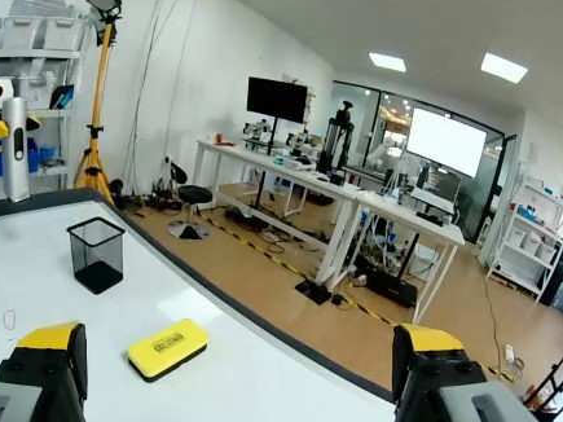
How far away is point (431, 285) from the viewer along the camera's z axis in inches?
92.90

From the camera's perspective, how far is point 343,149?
4.471 meters

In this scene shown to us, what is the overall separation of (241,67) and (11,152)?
3491 millimetres

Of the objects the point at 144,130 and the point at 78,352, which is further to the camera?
the point at 144,130

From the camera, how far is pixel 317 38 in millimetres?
3782

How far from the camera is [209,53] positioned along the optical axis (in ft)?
8.977

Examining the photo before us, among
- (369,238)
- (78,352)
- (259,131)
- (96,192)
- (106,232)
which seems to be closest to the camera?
(78,352)

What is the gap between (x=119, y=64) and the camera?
6.285 ft

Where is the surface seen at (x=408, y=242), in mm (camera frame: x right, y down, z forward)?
(1465, 355, 2880)

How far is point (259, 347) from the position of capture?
0.370 meters

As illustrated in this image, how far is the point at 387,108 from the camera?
5.242 meters

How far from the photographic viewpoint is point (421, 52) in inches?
119.37

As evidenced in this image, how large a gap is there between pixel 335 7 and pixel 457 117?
3463 millimetres

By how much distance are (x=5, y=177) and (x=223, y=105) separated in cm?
322.4

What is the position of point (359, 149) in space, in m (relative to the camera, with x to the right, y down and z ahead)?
(1.718, -1.320, 5.696)

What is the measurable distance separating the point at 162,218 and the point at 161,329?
7.440 ft

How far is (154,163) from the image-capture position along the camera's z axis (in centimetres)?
268.1

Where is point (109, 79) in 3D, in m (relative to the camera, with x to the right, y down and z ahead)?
(-1.507, -1.211, 1.895)

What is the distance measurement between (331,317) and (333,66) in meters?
5.324

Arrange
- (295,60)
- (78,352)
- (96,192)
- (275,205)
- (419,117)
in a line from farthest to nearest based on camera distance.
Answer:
(295,60)
(275,205)
(419,117)
(96,192)
(78,352)

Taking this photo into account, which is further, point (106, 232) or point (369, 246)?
point (369, 246)

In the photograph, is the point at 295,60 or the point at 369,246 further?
the point at 295,60

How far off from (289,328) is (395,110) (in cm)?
519.6
